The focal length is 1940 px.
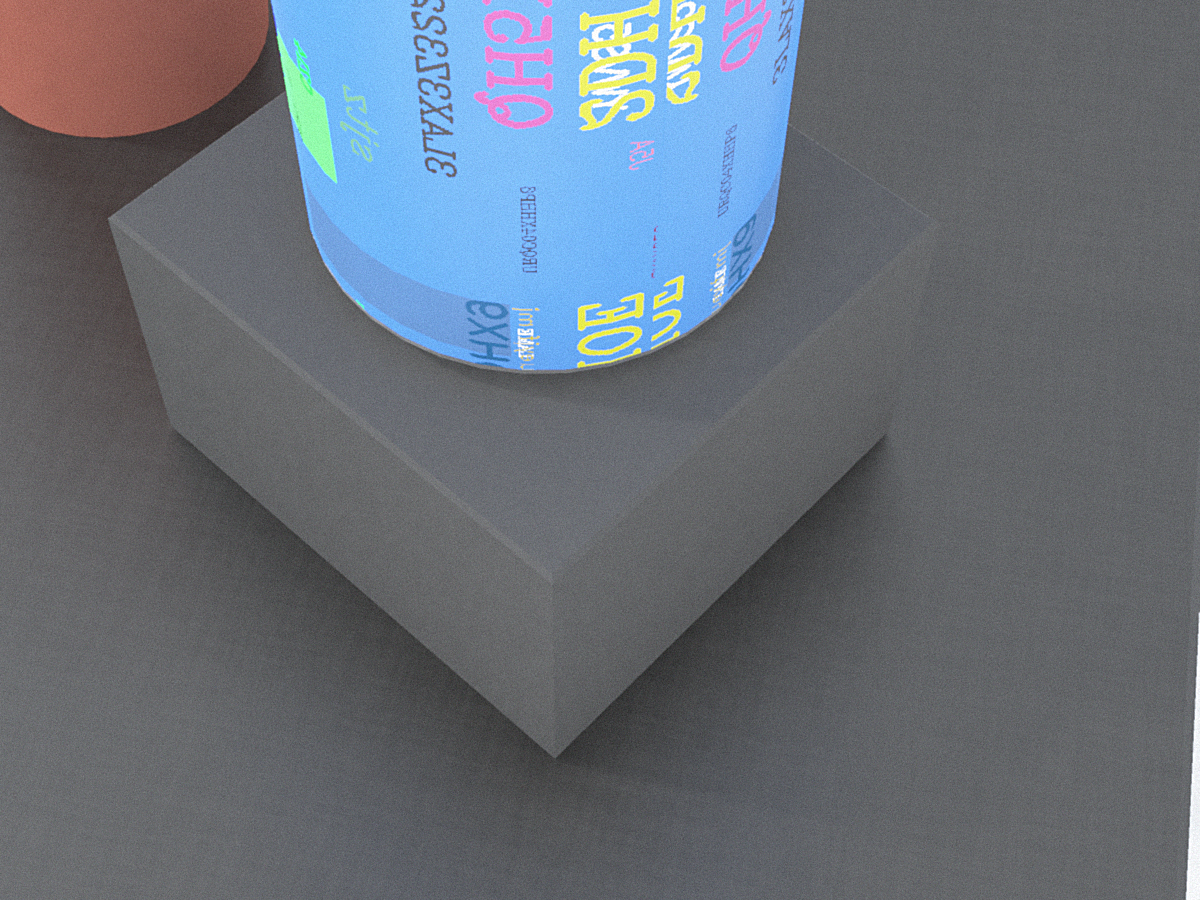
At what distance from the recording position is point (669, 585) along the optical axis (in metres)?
0.281

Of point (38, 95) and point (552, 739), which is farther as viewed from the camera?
point (38, 95)

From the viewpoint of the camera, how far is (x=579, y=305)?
24.4 cm

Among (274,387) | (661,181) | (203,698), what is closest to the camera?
(661,181)

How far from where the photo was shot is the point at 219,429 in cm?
30.2

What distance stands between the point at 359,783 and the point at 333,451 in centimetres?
5.1

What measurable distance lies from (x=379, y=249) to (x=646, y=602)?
0.219ft

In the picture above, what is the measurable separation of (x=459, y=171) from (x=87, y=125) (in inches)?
5.97

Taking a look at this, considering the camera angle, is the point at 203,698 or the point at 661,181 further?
the point at 203,698

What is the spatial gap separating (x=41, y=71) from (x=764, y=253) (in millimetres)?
143

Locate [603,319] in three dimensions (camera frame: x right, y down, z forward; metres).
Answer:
(0.000, -0.017, 0.248)

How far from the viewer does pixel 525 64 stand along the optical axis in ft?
0.683

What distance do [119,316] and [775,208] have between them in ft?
0.413

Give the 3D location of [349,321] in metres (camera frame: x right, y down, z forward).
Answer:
(-0.034, -0.018, 0.265)

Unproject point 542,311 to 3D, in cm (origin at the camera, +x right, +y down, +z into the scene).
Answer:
(-0.7, -1.7, 24.5)

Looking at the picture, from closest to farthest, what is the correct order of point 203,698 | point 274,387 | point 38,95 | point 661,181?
1. point 661,181
2. point 274,387
3. point 203,698
4. point 38,95

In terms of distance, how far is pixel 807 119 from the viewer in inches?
14.17

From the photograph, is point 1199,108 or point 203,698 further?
point 1199,108

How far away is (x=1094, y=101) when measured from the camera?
36.3 centimetres

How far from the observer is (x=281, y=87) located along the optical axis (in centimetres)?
36.3

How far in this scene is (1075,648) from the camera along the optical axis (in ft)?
0.985

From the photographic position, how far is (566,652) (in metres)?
0.264

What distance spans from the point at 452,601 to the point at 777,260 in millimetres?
66
